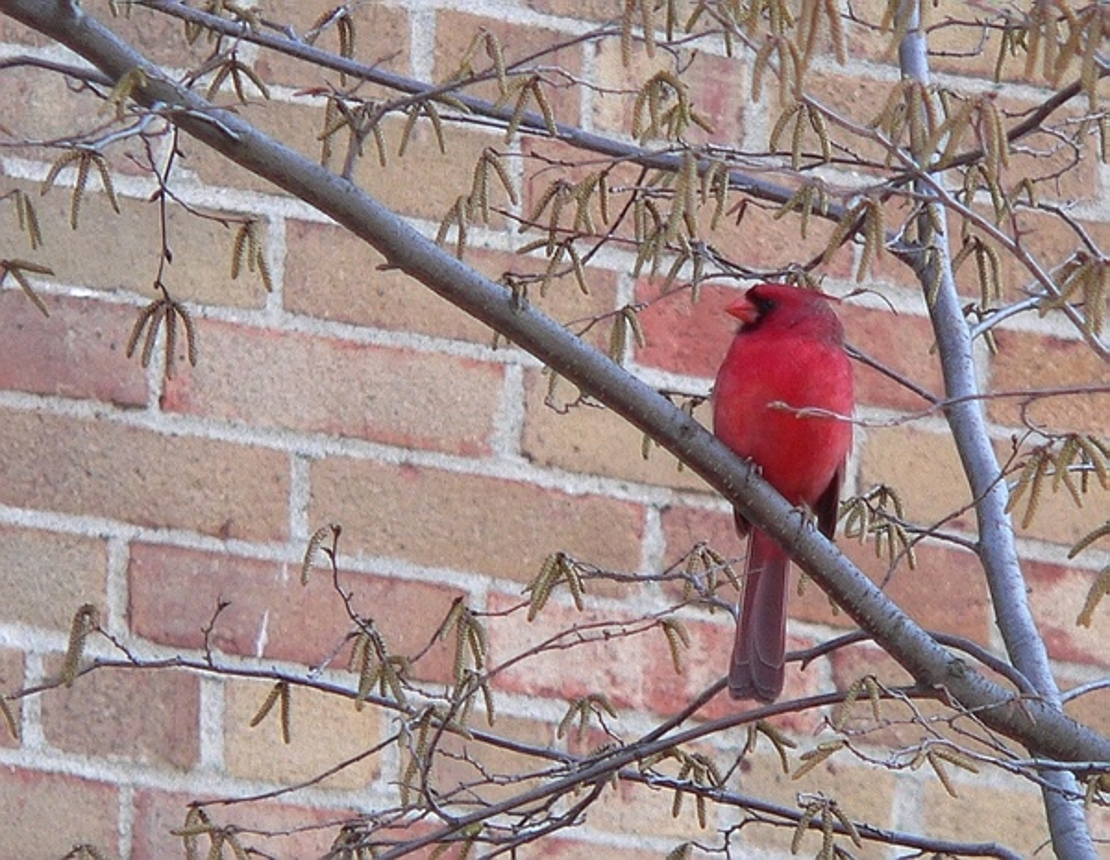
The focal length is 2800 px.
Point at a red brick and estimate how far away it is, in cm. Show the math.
Position in the image: (341, 389)
Endpoints: (174, 378), (496, 407)
Apparent size = sqrt((496 - 174)^2 + (407 - 378)^2) = 323 px
Actual size ≈ 17.4 cm
Depth = focal length * actual size / apparent size = 2800 * 17.4 / 323 = 150.8 cm
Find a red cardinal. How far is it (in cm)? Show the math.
Position in the image: (783, 450)
Endpoints: (761, 698), (794, 287)
Apparent size = sqrt((794 - 761)^2 + (698 - 287)^2) = 412 px
Actual size ≈ 22.4 cm
Depth = focal length * actual size / apparent size = 2800 * 22.4 / 412 = 152.2 cm
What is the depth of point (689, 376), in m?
1.538
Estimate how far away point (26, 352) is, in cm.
148.6
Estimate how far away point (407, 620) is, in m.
1.485
